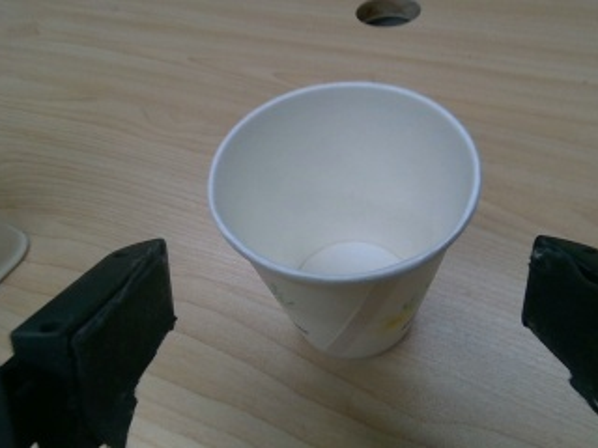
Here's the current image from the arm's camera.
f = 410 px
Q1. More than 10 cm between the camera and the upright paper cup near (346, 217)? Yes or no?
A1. yes

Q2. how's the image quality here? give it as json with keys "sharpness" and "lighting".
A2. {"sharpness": "a bit soft and grainy", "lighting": "soft and fairly dim"}

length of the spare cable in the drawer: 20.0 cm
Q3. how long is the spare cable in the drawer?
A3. the spare cable in the drawer is 20.0 cm long.

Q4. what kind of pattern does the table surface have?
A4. light wood grain

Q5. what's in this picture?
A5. an empty white paper cup stands on a light wooden table between two dark gripper fingers, with a round hole in the tabletop behind it.

